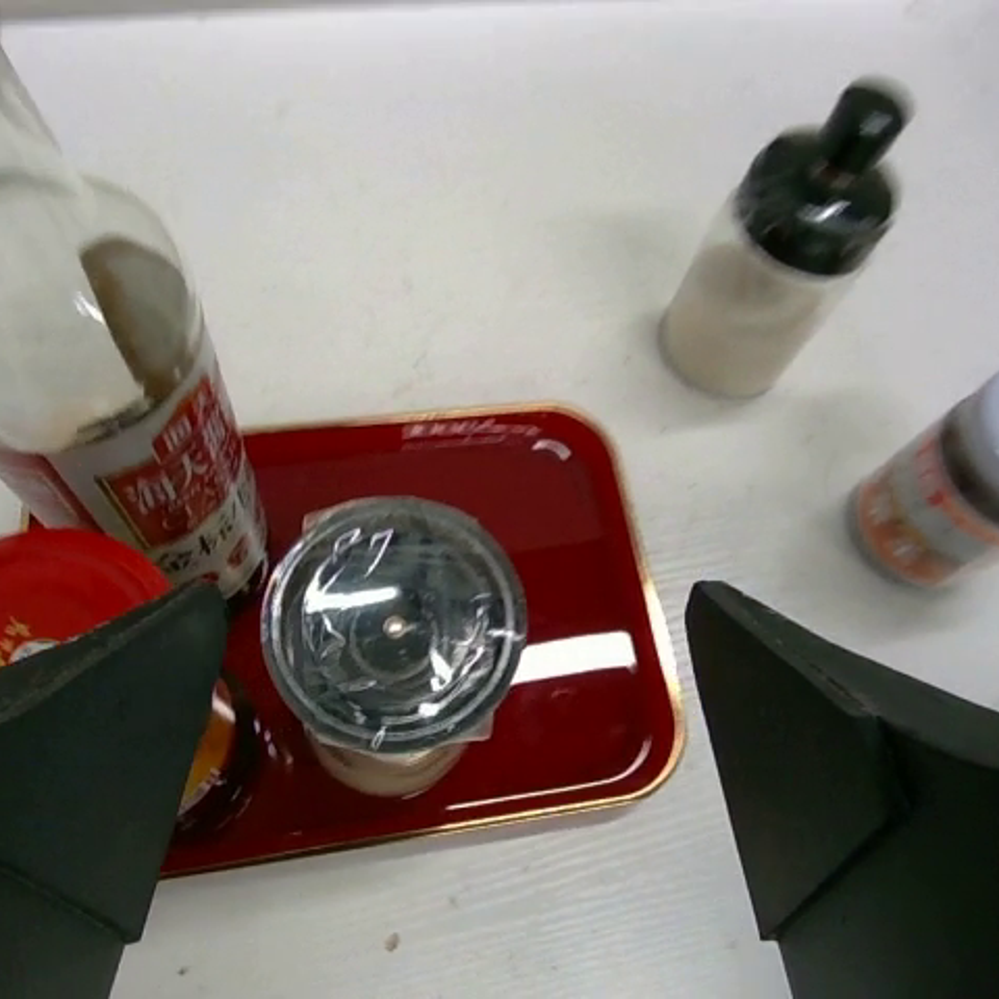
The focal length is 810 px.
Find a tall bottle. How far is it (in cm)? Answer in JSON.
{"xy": [810, 209], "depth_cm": 29.7}
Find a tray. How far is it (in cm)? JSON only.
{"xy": [587, 727], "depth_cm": 31.8}
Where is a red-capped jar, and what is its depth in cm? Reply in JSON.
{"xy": [32, 592], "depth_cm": 17.9}
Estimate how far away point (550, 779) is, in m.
0.31
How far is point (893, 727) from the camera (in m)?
0.08
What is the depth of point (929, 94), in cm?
51.0
